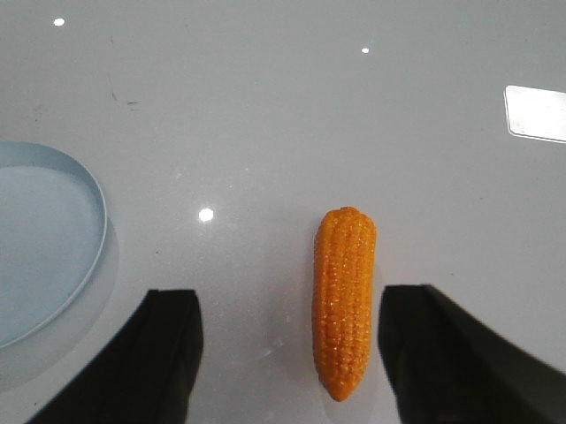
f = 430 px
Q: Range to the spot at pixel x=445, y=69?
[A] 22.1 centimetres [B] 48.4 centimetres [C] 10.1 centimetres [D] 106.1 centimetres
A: B
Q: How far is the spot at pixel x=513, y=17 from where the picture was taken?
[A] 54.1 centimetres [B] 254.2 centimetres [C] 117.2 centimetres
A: A
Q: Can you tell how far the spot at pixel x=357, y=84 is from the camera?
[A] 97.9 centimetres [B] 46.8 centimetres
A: B
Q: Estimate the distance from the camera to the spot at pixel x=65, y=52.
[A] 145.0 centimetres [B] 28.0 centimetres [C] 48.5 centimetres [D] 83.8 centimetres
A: C
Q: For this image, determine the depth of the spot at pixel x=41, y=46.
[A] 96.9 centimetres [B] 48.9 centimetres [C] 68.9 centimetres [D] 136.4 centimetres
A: B
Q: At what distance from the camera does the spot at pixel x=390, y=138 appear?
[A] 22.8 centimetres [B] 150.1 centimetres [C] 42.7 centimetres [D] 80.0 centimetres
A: C
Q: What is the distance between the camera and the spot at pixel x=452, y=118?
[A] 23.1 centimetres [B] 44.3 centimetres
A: B
